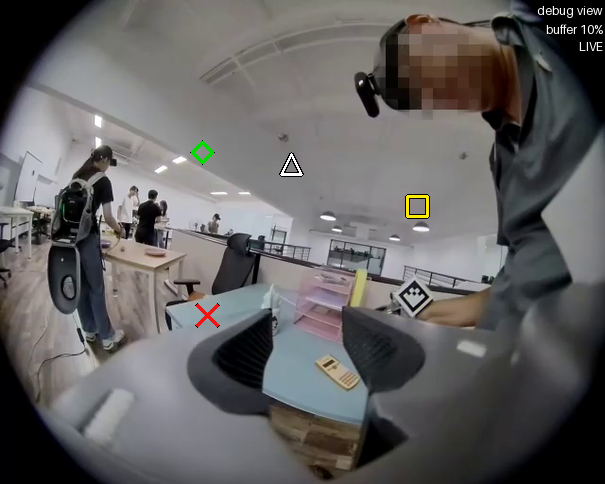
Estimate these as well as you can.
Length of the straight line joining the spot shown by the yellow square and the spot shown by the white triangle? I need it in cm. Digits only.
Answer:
425
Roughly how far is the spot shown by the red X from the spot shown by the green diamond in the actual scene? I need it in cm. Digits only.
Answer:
260
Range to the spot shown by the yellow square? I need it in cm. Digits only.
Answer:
393
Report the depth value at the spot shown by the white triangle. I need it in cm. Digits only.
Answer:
373
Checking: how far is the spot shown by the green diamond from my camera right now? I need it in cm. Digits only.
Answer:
187
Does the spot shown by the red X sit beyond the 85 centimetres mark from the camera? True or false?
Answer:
False
